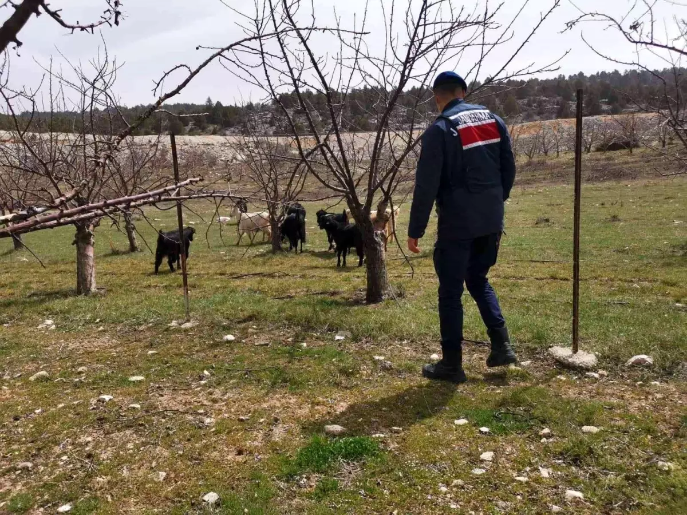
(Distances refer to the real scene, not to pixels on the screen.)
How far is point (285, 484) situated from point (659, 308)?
527cm

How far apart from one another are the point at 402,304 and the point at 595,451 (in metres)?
3.66

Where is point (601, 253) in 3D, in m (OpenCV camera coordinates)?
(5.53, -0.08, 10.77)

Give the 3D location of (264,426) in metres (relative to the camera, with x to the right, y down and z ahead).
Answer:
(-0.57, 1.21, 3.61)

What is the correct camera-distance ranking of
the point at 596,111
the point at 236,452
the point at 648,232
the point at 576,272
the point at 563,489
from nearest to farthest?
1. the point at 563,489
2. the point at 236,452
3. the point at 576,272
4. the point at 648,232
5. the point at 596,111

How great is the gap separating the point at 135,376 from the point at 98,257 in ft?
35.1

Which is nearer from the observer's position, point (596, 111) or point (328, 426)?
point (328, 426)

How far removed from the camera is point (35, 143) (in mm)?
8227

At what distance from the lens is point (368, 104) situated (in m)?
7.49

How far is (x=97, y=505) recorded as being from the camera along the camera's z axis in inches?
110

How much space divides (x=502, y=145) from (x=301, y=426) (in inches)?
104

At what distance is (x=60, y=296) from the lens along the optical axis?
27.7ft

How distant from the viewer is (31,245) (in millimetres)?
17172

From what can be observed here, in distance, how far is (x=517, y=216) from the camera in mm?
18609

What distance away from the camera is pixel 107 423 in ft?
12.4

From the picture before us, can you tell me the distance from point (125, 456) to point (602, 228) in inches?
552

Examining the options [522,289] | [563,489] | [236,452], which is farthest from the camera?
[522,289]

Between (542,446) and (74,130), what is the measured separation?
10033 mm

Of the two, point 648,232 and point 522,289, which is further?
point 648,232

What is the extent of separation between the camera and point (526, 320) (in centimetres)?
554

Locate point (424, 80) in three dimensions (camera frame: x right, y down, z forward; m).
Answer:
(0.97, -2.13, 6.03)

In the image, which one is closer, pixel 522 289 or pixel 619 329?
pixel 619 329

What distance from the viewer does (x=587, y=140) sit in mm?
43656
